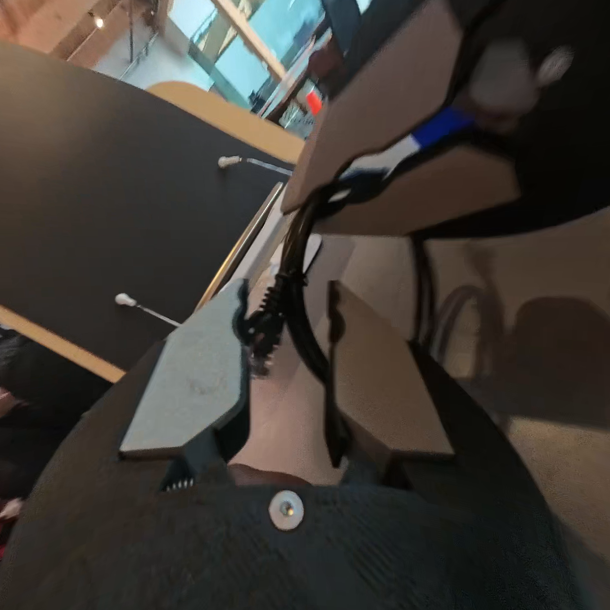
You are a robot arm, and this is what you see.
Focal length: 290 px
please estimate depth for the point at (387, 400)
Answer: Roughly 0.075 meters from the viewpoint.
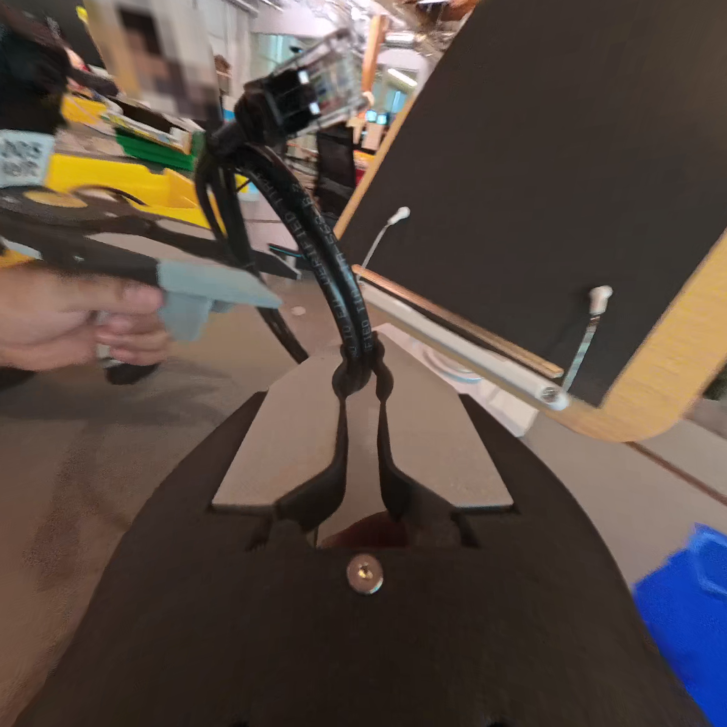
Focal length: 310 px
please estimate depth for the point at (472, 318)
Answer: Roughly 0.271 meters from the viewpoint.
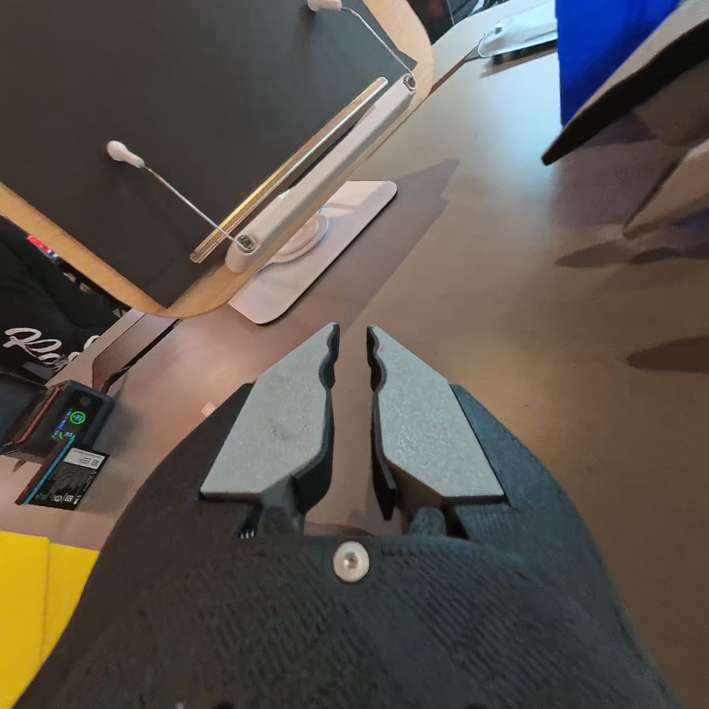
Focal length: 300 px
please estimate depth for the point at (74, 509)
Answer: Roughly 0.266 meters from the viewpoint.
